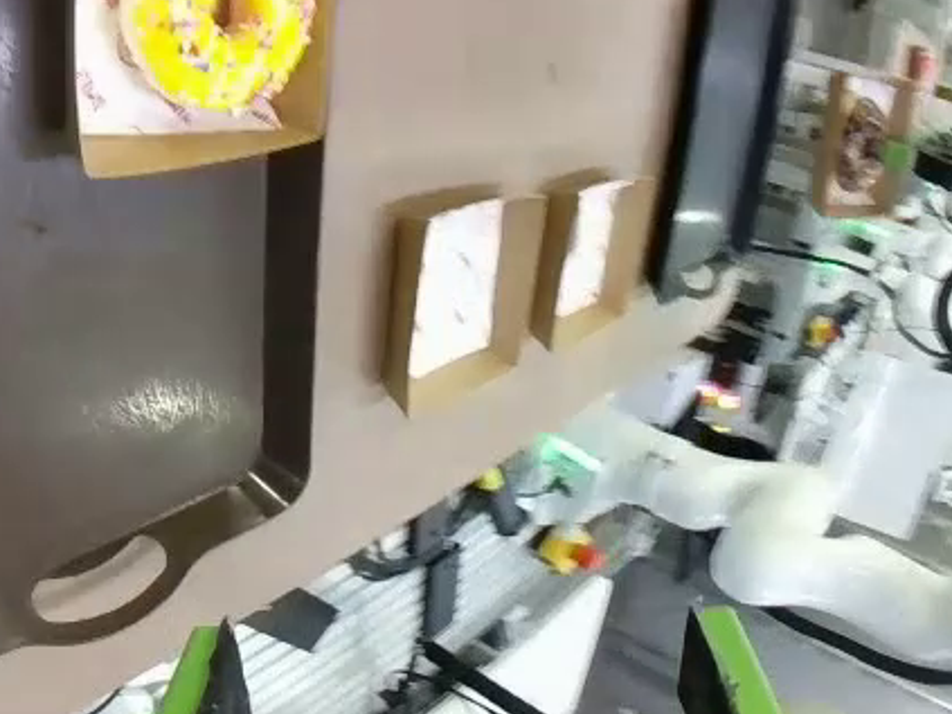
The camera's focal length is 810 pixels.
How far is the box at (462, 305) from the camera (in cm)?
58.5
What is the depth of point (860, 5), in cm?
348.1
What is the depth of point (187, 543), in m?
0.443
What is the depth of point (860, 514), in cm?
244.1
